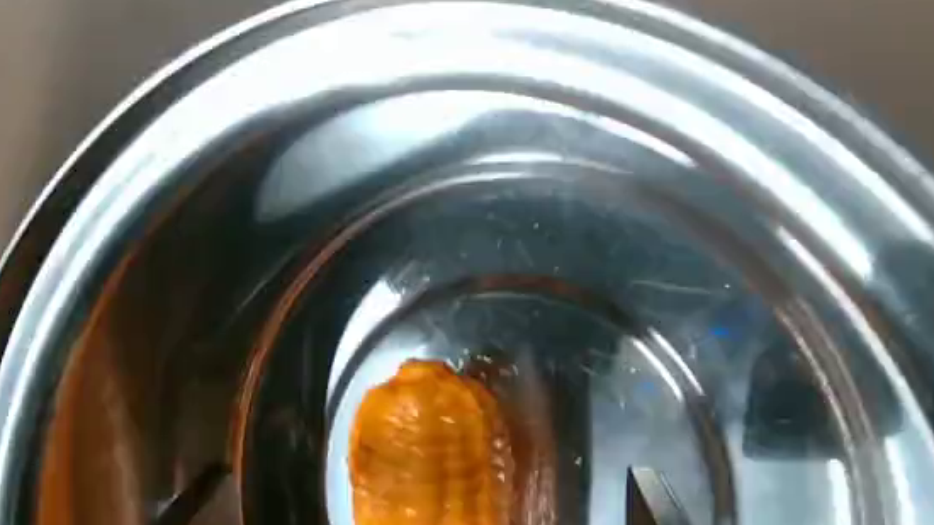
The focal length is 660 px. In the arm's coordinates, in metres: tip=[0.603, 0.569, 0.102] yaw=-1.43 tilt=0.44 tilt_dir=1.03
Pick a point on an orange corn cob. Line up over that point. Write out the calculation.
Orange corn cob: at (432, 486)
Spot straight below the gripper: (456, 464)
Error right in the image ≈ -0.007 m
Error up in the image ≈ -0.006 m
Image right, in the arm's axes = (cos(yaw), sin(yaw)) = (cos(-1.43), sin(-1.43)) = (0.140, -0.990)
Image up, in the arm's axes = (-sin(yaw), cos(yaw)) = (0.990, 0.140)
Move = error right × image right + error up × image up = -0.007 × (0.140, -0.990) + (-0.006) × (0.990, 0.140) = (-0.007, 0.006) m
Goal = tip + move = (0.603, 0.569) + (-0.007, 0.006) = (0.596, 0.575) m
Length of the move = √((-0.007)² + 0.006²) = 0.009 m
Already lined up (within 0.02 m)? 0.009 < 0.02, so yes
